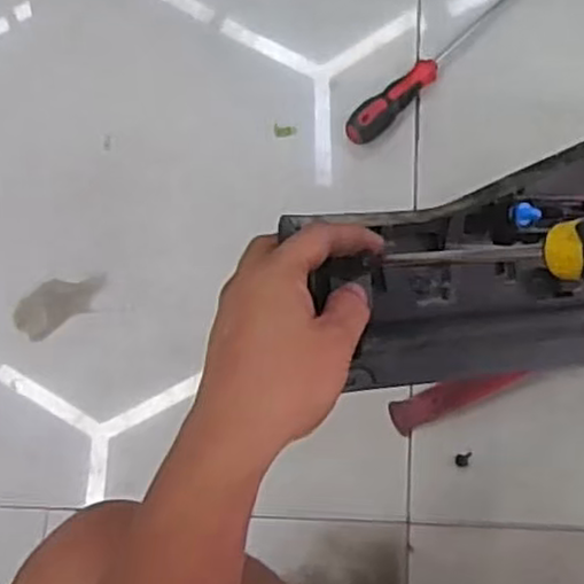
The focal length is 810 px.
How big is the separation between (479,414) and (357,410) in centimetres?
11.4

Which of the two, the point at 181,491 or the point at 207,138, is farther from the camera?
the point at 207,138

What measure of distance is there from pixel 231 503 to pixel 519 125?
60.4cm

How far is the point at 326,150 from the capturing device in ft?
2.699

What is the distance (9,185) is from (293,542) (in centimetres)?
45.4

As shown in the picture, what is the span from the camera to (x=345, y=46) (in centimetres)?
83.9

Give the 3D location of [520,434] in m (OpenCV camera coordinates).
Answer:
(0.213, 0.133, 0.739)

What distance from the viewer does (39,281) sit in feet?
2.717

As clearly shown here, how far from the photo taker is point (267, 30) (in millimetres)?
849

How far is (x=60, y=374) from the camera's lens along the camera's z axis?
0.809 m

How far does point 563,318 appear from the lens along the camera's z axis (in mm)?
460

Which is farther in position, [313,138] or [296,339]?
[313,138]

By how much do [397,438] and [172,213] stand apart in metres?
0.317

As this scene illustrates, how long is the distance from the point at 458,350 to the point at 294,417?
121 millimetres

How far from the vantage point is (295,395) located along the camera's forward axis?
1.179 feet

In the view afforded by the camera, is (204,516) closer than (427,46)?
Yes

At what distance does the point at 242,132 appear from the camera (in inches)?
33.14

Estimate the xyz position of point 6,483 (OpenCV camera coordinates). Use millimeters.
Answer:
(-280, 189, 800)

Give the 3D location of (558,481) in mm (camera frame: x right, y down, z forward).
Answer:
(246, 175, 728)

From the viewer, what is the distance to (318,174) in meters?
0.822

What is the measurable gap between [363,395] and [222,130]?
0.307 metres
